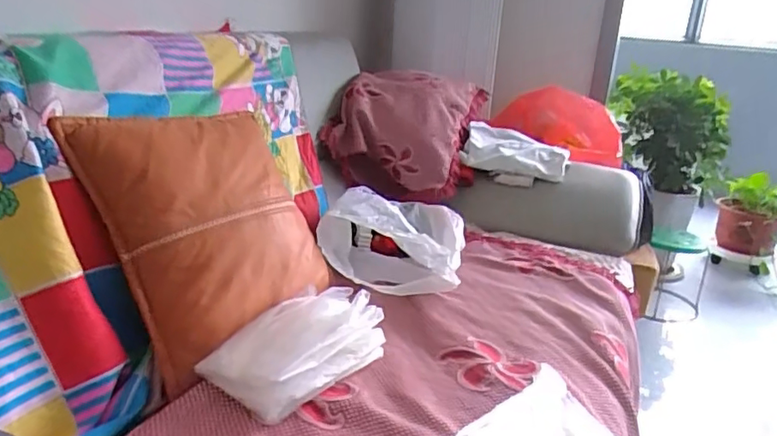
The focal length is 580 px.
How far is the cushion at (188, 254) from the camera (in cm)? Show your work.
Endpoints: (61, 116), (183, 392)
Physical size ≈ 46.5 cm
Apparent size = √((183 - 61)² + (392 - 116)²) = 302 px
Depth = focal length · physical size / apparent size = 580 · 46.5 / 302 = 89.3 cm
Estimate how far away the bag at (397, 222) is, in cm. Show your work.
Endpoints: (317, 226), (461, 261)
Physical size ≈ 29.3 cm
Apparent size = √((461 - 317)² + (261 - 226)²) = 148 px
Depth = focal length · physical size / apparent size = 580 · 29.3 / 148 = 114.8 cm
